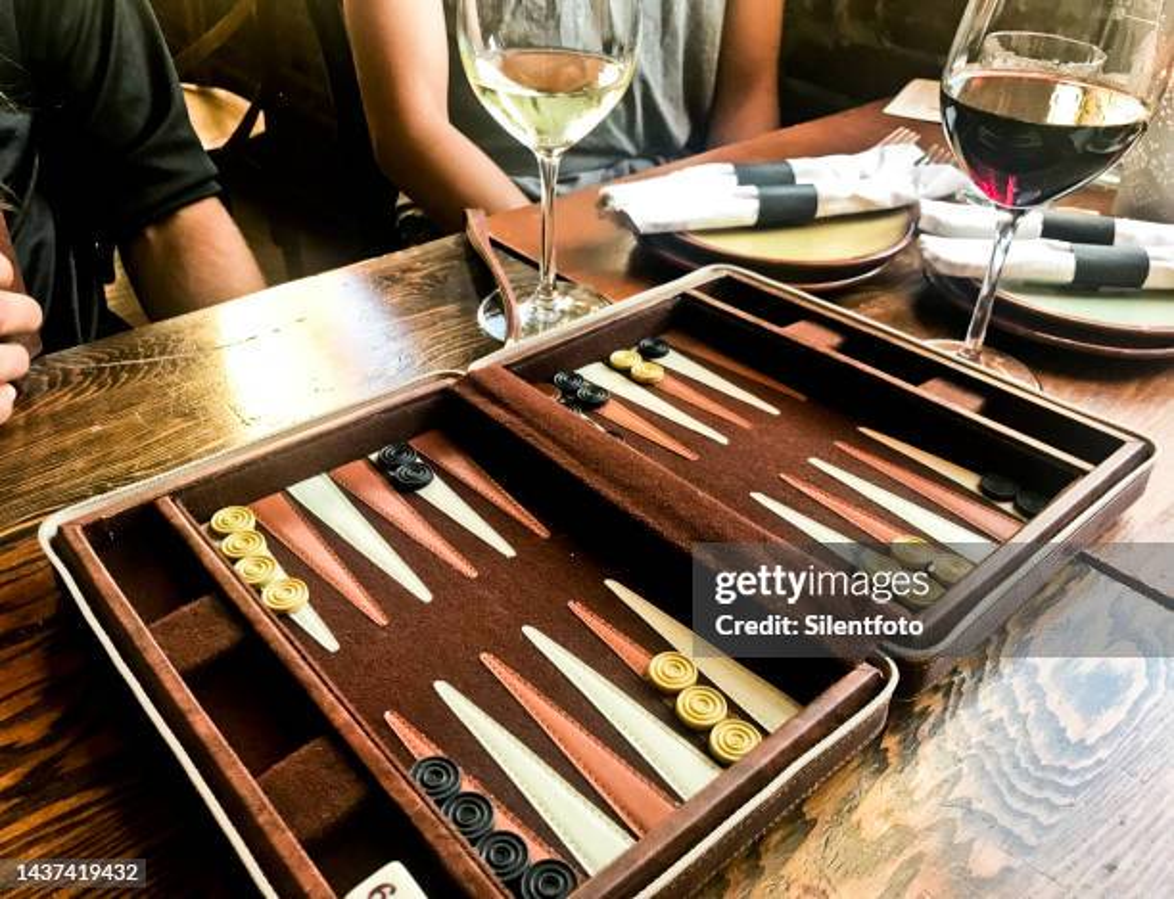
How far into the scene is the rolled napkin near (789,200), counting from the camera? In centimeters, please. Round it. 88
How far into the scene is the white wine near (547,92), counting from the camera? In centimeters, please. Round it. 76
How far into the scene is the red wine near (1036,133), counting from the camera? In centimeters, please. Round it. 68
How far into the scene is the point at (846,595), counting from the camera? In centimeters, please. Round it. 58
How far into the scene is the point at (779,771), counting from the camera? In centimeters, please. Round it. 51
